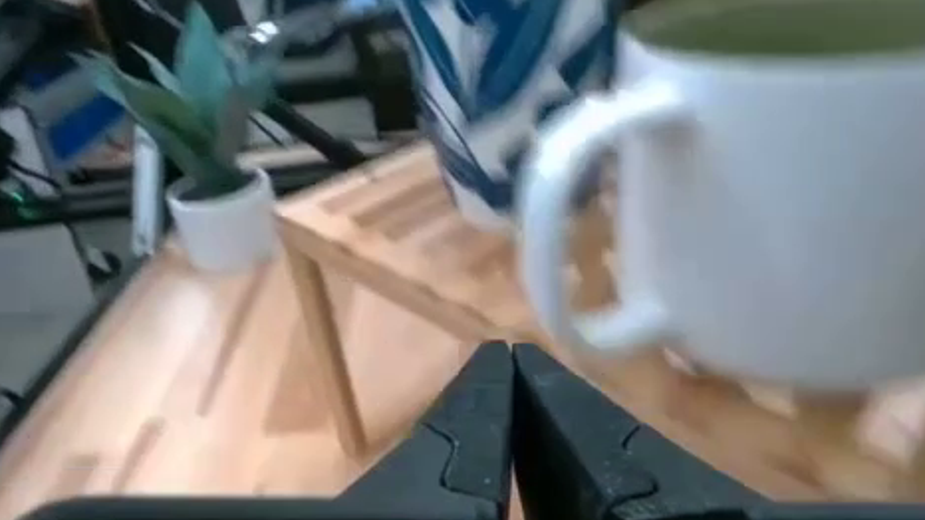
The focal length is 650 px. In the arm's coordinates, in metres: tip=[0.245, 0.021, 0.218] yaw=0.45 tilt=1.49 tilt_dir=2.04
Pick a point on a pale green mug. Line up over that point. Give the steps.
Pale green mug: at (820, 177)
Spot straight below the gripper: below the image
Gap right in the image ≈ 0.069 m
Gap up in the image ≈ 0.040 m
Image right, in the arm's axes = (cos(yaw), sin(yaw)) = (cos(0.45), sin(0.45)) = (0.900, 0.435)
Image up, in the arm's axes = (-sin(yaw), cos(yaw)) = (-0.435, 0.900)
Move = gap right * image right + gap up * image up = 0.069 * (0.900, 0.435) + 0.040 * (-0.435, 0.900) = (0.045, 0.066) m
Goal = tip + move = (0.245, 0.021) + (0.045, 0.066) = (0.290, 0.087) m
Distance to move = sqrt(0.045^2 + 0.066^2) = 0.080 m
Lined up before moving (within 0.02 m)? 0.080 >= 0.02, so no
